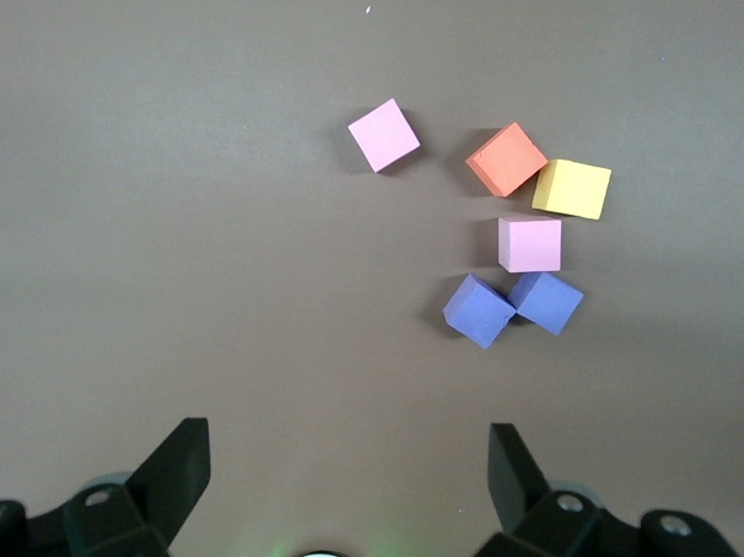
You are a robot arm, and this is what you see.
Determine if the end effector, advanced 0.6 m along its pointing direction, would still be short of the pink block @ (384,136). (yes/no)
no

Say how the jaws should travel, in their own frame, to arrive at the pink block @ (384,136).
0.016 m right, 0.177 m up and 0.390 m forward

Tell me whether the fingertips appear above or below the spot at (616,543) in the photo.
above

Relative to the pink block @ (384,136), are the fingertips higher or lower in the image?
lower

